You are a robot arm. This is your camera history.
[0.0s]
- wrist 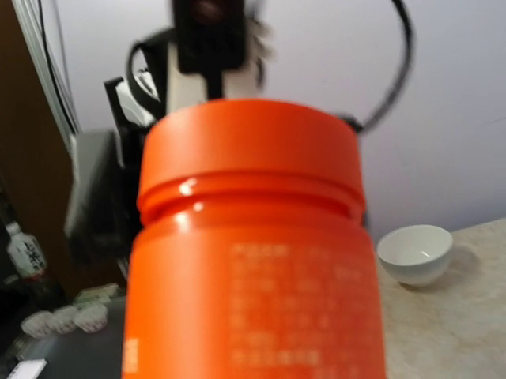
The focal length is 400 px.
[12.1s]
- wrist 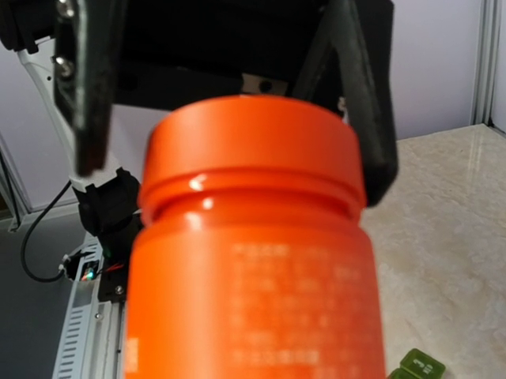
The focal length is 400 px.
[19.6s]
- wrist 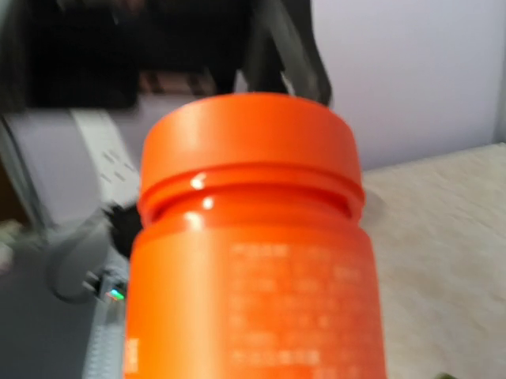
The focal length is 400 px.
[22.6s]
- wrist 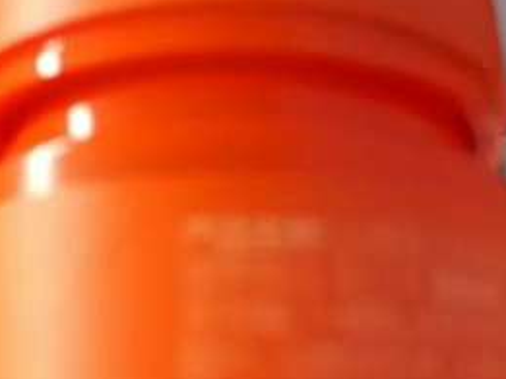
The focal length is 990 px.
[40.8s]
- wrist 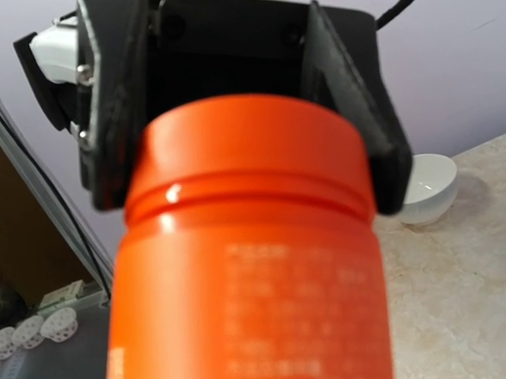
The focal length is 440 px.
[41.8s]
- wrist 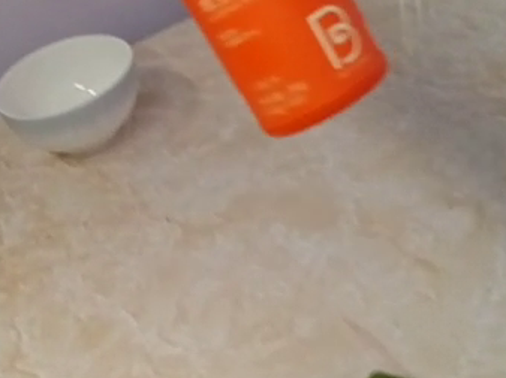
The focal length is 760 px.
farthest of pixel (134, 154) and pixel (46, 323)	Pixel (134, 154).
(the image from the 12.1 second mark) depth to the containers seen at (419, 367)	36 centimeters.
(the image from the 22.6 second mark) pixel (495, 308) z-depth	7 centimeters.
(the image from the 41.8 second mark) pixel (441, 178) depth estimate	52 centimeters.
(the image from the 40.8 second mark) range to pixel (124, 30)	10 centimeters.
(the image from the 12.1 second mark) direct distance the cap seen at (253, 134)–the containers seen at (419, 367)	38 centimeters.
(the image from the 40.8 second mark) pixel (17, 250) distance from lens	97 centimeters.
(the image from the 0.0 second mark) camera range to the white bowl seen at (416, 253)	63 centimeters.
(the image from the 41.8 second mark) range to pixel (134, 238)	53 centimeters.
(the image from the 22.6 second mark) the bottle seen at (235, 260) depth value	6 centimeters.
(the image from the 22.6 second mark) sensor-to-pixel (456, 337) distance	6 centimeters.
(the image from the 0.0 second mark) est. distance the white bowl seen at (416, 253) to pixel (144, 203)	64 centimeters.
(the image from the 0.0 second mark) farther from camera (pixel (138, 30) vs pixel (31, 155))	Pixel (31, 155).
